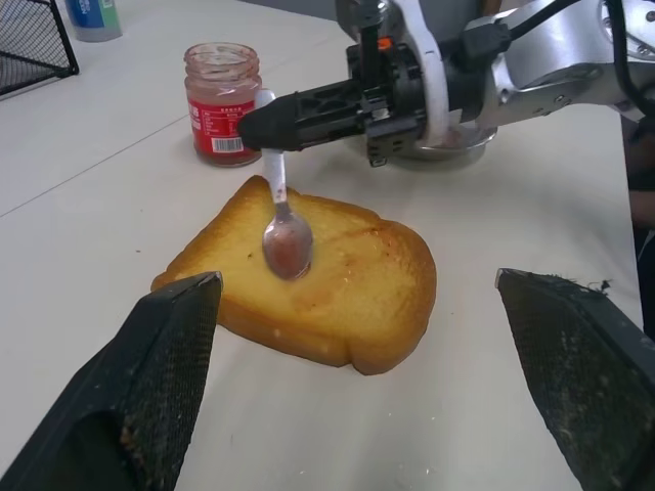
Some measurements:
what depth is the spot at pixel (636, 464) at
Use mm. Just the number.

60

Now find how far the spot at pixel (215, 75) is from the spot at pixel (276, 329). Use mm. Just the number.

192

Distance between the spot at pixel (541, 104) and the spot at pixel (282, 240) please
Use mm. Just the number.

171

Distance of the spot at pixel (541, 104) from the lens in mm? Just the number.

235

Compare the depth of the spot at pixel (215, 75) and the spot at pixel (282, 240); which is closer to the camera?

spot at pixel (282, 240)

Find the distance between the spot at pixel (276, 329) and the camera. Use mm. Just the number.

205

